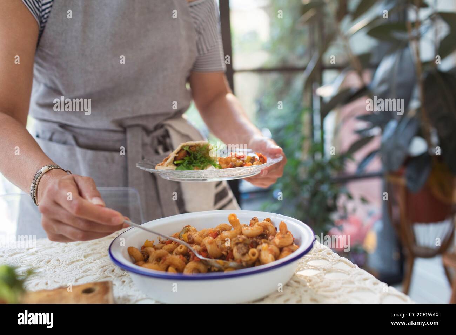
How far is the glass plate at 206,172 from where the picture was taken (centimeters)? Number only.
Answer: 88.5
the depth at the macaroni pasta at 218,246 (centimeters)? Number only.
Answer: 80.8
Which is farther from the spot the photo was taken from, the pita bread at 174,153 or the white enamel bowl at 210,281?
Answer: pita bread
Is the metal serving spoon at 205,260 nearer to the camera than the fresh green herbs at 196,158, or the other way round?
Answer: metal serving spoon
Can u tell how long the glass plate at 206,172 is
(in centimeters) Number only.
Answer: 23.5
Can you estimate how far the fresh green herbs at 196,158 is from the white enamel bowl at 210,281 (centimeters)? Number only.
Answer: 31.1
